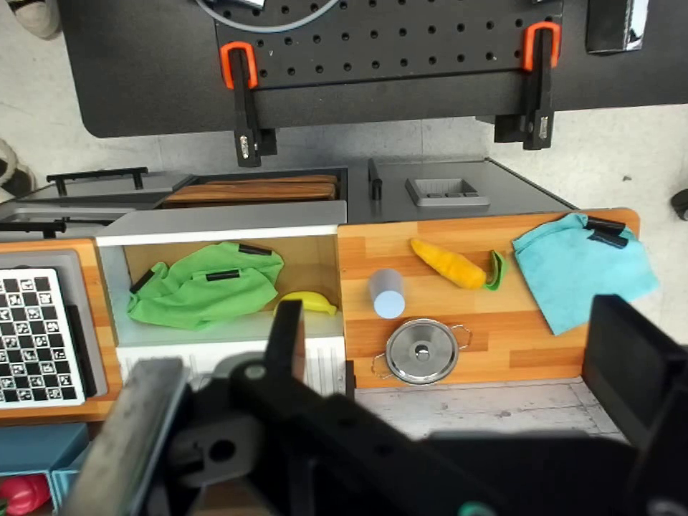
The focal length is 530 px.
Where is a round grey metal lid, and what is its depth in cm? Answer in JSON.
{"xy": [421, 351], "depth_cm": 73.0}
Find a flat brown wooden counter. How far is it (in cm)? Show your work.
Location: (510, 344)
Opposite edges: (458, 218), (468, 382)
Size in pixels = √((468 - 458)² + (382 - 218)²) = 164 px
Physical size ≈ 23.7 cm
Distance = focal length × physical size / size in pixels = 530 × 23.7 / 164 = 76.6 cm
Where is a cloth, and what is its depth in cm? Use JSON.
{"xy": [571, 261], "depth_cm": 68.1}
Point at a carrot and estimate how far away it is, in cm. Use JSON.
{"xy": [452, 266], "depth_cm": 68.3}
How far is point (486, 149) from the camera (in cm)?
123.7
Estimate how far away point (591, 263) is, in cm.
67.8
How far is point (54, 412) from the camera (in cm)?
78.6
